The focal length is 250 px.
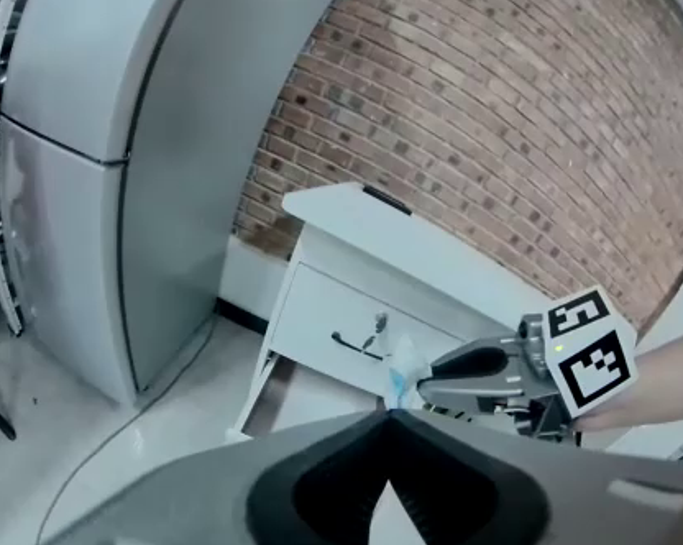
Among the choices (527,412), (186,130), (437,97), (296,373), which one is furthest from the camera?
(437,97)

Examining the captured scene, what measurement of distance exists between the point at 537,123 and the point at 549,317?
2.902 ft

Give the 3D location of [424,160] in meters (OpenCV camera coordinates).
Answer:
(0.264, -0.382, 0.766)

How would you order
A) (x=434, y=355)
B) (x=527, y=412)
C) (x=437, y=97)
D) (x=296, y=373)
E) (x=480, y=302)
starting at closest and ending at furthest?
(x=527, y=412) → (x=480, y=302) → (x=434, y=355) → (x=296, y=373) → (x=437, y=97)

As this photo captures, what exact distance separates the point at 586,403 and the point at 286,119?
3.229ft

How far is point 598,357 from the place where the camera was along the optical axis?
0.361 feet

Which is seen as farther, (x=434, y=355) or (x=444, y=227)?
(x=444, y=227)

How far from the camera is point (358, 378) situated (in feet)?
1.456

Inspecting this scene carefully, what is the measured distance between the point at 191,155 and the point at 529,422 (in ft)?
2.380

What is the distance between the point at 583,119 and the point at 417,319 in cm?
102.5

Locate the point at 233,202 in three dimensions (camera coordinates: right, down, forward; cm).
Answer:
(-36.6, -23.6, 82.8)

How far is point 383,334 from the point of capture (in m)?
0.395

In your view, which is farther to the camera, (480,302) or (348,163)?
(348,163)

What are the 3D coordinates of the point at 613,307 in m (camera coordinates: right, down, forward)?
(0.198, 0.022, 0.116)

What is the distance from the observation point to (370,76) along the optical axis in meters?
0.694

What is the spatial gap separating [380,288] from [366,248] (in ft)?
0.331

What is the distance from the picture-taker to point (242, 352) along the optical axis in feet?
3.119

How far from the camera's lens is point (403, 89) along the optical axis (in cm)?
69.2

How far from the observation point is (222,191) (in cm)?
71.5

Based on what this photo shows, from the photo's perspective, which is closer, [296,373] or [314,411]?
[314,411]

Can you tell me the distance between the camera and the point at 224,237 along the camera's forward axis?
879mm

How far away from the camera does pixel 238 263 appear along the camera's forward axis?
0.978 meters

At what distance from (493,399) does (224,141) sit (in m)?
0.746
